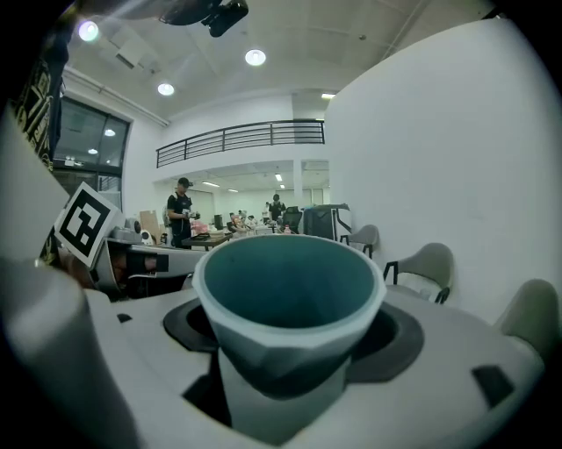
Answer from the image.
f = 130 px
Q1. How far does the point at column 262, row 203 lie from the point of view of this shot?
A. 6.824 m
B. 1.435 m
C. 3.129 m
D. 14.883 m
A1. A. 6.824 m

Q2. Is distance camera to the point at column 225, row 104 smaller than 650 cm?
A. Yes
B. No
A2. A. Yes

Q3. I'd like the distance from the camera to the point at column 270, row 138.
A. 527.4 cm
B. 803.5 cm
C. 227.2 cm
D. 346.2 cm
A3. D. 346.2 cm

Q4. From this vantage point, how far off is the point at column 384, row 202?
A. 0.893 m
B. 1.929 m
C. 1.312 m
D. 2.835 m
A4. C. 1.312 m

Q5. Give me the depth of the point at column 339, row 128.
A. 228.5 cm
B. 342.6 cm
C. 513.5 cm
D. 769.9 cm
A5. A. 228.5 cm

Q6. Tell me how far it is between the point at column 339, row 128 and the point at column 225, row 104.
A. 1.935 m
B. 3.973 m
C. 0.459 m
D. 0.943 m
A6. B. 3.973 m

